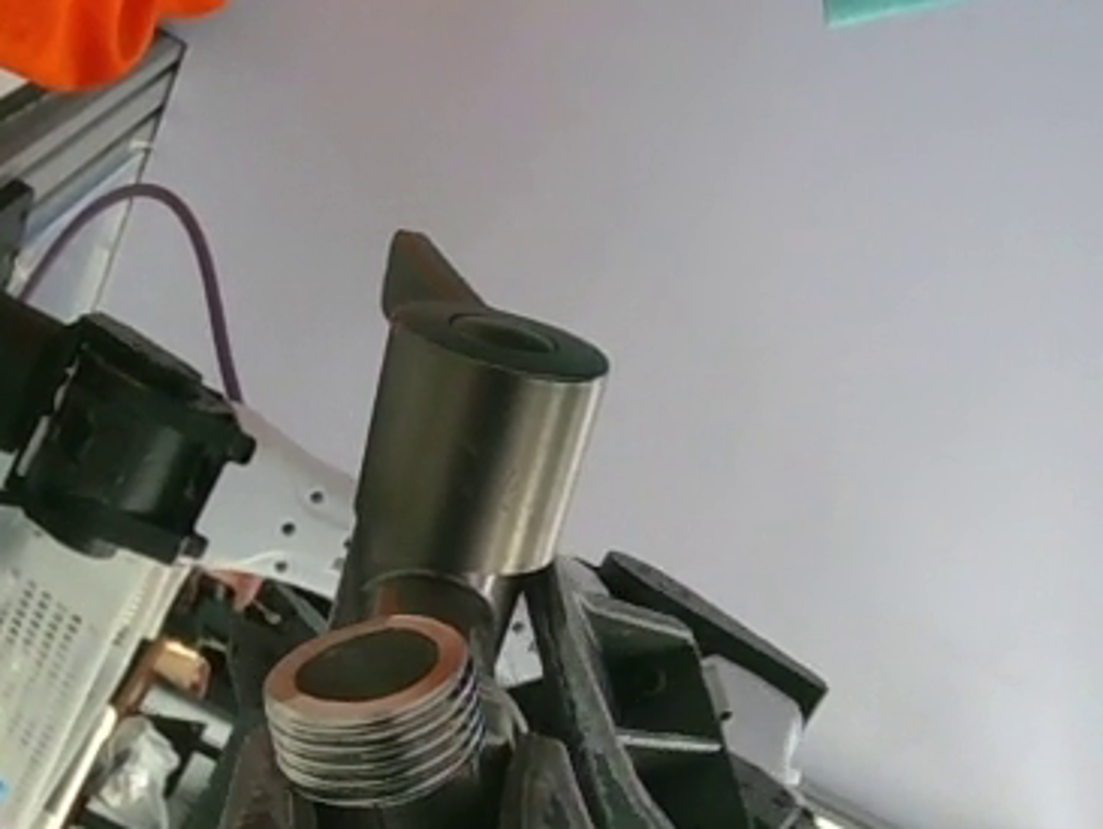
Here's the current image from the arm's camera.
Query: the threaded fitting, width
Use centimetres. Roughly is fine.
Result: 2 centimeters
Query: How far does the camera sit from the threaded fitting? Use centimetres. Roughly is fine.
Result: 11 centimeters
